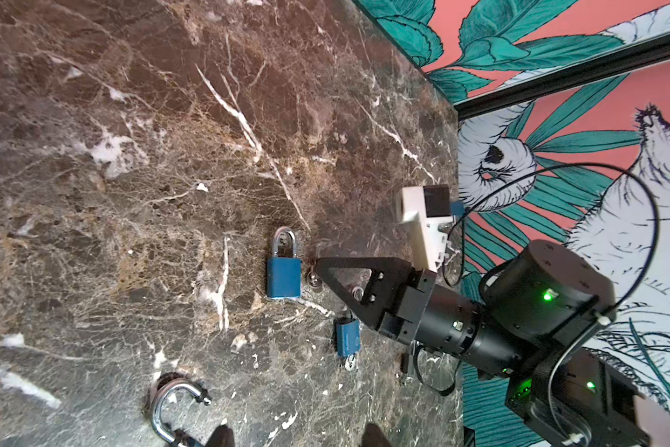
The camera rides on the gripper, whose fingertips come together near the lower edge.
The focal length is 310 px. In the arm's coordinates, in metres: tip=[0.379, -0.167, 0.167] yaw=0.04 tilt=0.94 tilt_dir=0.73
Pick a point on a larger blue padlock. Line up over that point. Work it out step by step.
Larger blue padlock: pixel (284, 268)
Where the gripper would land: (117, 362)
Gap right in the image ≈ 0.131 m
Gap up in the image ≈ 0.059 m
Image right, in the arm's axes = (cos(yaw), sin(yaw)) = (cos(0.04), sin(0.04)) = (0.999, 0.040)
Image up, in the arm's axes = (-sin(yaw), cos(yaw)) = (-0.040, 0.999)
Move = gap right × image right + gap up × image up = 0.131 × (0.999, 0.040) + 0.059 × (-0.040, 0.999) = (0.129, 0.064) m
Goal = tip + move = (0.379, -0.167) + (0.129, 0.064) = (0.508, -0.103) m
Length of the move = √(0.129² + 0.064²) = 0.144 m
Lined up already (within 0.02 m)? 0.144 ≥ 0.02, so no
